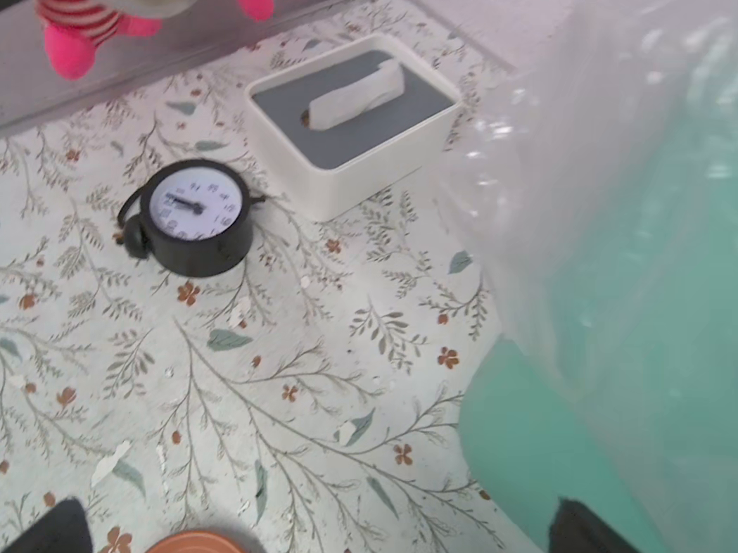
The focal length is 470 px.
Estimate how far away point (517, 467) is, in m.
0.27
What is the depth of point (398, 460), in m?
0.32
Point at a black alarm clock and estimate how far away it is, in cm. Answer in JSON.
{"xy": [188, 228], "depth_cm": 36.0}
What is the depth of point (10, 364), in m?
0.33
